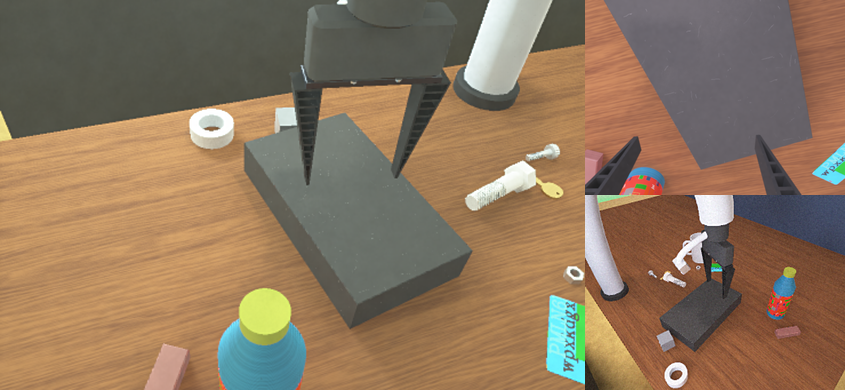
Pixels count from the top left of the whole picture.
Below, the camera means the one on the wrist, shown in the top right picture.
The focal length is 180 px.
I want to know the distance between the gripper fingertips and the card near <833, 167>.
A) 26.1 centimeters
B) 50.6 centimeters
A) 26.1 centimeters
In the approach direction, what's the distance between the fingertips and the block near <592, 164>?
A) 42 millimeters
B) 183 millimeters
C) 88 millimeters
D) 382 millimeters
C) 88 millimeters
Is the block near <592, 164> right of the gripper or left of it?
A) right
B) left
B) left
